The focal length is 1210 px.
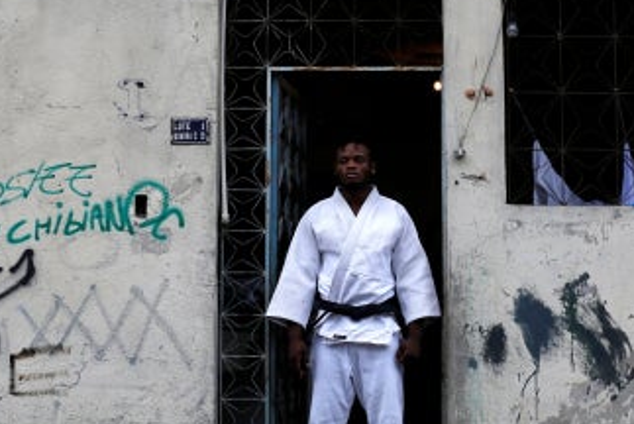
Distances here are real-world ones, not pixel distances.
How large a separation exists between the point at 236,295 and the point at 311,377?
1.79 feet

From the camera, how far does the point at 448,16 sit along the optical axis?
5.56 metres

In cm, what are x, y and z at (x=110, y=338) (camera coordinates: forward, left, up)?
(553, 94, -58)

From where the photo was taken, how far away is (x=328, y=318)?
18.1 feet

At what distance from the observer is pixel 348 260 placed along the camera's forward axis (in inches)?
216

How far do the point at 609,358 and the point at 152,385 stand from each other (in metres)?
2.07

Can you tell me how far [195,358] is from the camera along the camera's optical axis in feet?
17.9

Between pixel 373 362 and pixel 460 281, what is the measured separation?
54 centimetres

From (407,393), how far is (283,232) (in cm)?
151

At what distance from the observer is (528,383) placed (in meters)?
5.39

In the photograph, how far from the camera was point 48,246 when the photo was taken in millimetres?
5578

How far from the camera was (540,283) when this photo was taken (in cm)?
543

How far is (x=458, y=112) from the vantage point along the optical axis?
551 centimetres

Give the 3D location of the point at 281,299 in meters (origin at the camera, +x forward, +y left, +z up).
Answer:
(5.47, 0.16, -0.40)

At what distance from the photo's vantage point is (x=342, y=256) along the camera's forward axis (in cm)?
551

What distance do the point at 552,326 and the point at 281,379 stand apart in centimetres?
131

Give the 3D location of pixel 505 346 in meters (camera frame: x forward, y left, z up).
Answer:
(5.41, -0.85, -0.61)

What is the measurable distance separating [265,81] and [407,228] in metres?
0.96
